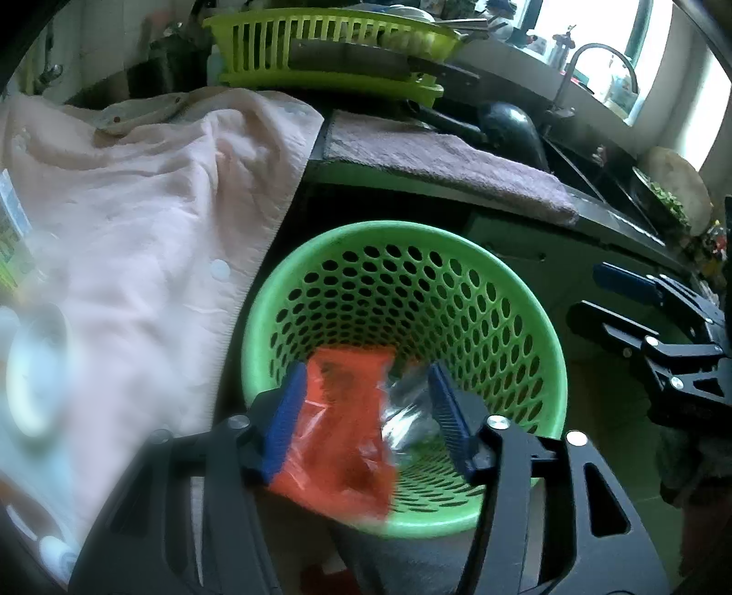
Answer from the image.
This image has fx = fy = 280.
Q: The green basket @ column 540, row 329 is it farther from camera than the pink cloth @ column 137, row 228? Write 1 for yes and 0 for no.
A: 1
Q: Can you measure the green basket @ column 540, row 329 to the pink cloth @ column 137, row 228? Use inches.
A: 14.5
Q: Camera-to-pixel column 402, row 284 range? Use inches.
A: 12.6
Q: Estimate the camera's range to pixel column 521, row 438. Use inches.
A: 2.6
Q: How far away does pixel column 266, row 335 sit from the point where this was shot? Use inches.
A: 7.4
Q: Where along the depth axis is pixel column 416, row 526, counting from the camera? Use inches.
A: 4.8
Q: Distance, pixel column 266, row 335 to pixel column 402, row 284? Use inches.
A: 6.9
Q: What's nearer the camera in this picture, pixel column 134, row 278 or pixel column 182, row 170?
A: pixel column 134, row 278
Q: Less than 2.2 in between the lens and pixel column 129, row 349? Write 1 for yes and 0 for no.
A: 0
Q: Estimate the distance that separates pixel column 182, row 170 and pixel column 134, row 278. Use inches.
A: 4.8
